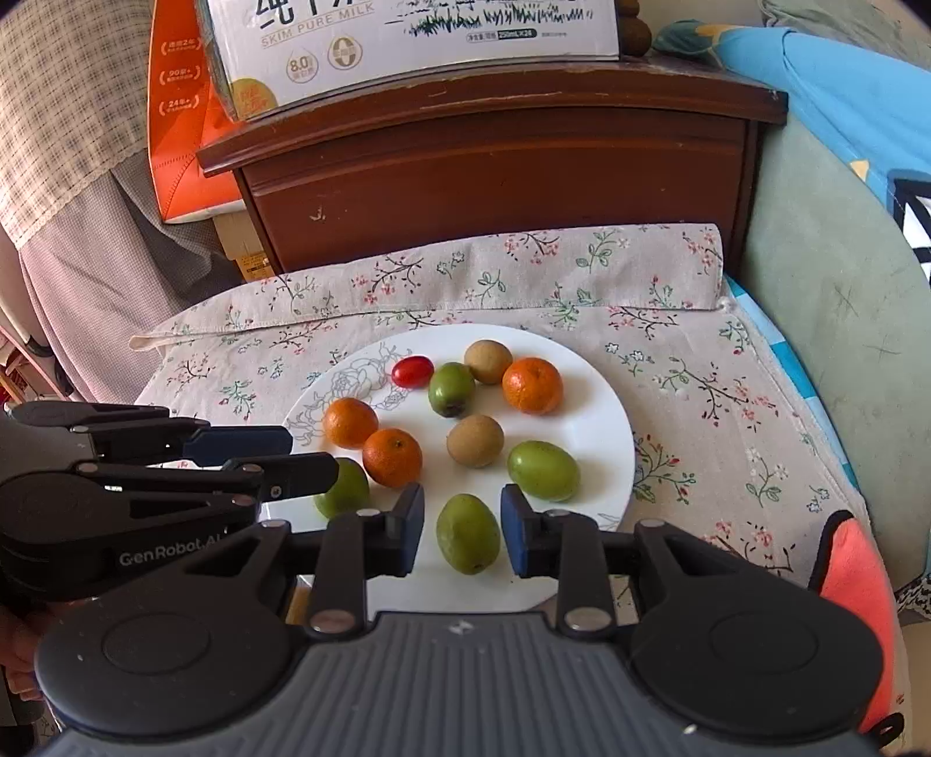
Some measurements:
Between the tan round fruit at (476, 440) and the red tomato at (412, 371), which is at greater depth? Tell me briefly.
It would be the red tomato.
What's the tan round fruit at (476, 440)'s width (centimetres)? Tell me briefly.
I'd estimate 2.9cm.
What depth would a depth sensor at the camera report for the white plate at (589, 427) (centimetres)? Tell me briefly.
I'd estimate 22.9cm.
